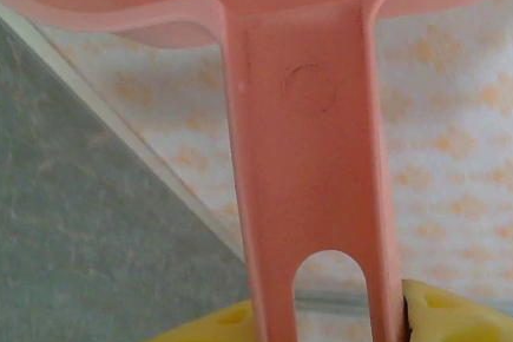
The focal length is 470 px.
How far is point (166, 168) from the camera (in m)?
0.683
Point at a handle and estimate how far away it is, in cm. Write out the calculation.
Position in the image: (300, 66)
Opposite edges: (242, 226), (389, 208)
Size in the image = √((389 - 242)² + (226 - 208)²) = 148 px
True size ≈ 2.4 cm
Distance from the camera = focal length · true size / size in the image = 470 · 2.4 / 148 = 7.6 cm
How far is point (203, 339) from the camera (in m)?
0.073
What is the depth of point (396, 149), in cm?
57.6
